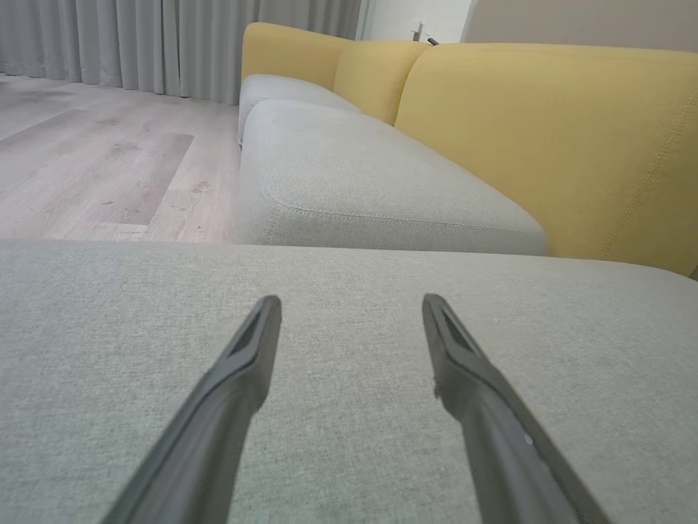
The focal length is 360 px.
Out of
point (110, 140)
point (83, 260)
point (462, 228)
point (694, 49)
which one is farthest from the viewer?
point (110, 140)

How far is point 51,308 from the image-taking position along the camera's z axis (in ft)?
0.638

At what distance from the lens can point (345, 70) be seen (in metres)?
2.244

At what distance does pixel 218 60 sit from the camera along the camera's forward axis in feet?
9.905

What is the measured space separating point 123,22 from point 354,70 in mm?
2022

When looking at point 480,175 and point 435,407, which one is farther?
point 480,175

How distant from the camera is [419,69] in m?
1.359

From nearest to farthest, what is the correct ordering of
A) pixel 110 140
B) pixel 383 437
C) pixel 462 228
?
pixel 383 437 → pixel 462 228 → pixel 110 140

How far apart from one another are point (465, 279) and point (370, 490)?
0.226 metres

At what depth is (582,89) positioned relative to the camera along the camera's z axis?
0.690m

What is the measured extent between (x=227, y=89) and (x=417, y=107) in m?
2.406

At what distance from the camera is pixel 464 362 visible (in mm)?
76

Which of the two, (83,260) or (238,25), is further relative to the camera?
(238,25)

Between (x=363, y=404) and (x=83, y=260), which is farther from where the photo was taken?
(x=83, y=260)

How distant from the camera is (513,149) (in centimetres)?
84.5

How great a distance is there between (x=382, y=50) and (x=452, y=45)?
0.511 metres

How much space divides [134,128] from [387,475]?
2307mm

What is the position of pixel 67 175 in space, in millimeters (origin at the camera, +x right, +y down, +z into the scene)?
(-1002, -310, 1251)

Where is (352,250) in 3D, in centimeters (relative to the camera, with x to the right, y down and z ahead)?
(0.3, -1.1, 35.8)

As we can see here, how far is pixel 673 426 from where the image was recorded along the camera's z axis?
195mm

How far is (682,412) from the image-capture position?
0.208 metres

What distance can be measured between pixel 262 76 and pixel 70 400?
2.419m

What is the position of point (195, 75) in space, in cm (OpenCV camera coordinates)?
(-129.3, -157.1, 302.5)
